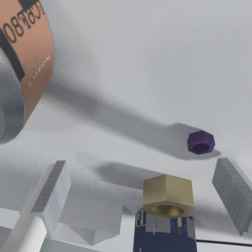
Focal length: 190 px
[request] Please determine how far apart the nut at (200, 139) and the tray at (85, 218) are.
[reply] Roughly 15.3 centimeters
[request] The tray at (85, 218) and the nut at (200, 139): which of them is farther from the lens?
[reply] The tray
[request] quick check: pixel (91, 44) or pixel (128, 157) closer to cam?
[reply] Pixel (91, 44)
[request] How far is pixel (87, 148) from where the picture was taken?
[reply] Roughly 13.2 centimeters
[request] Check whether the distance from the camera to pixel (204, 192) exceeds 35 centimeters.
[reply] No
